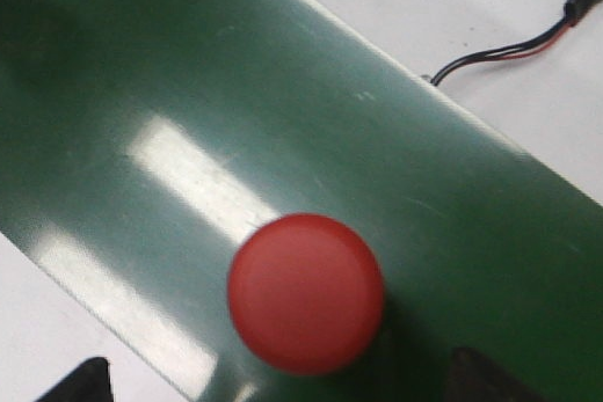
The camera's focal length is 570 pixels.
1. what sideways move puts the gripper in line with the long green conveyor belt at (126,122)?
left 2.5 inches
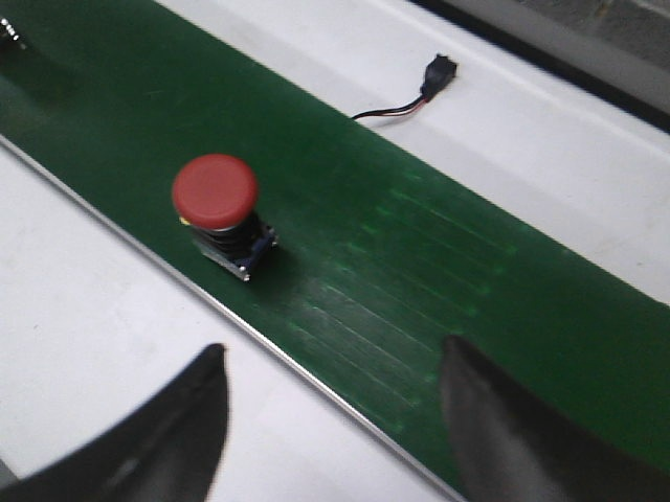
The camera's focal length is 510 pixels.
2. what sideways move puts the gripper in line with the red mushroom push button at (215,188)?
left 2.2 inches
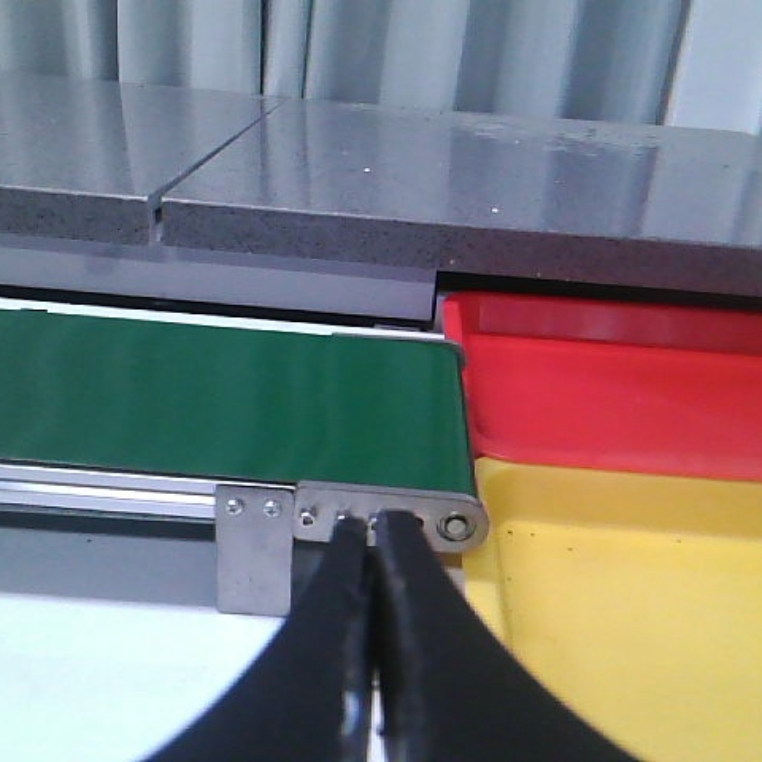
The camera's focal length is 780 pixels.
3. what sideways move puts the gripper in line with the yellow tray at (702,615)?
right 5.8 inches
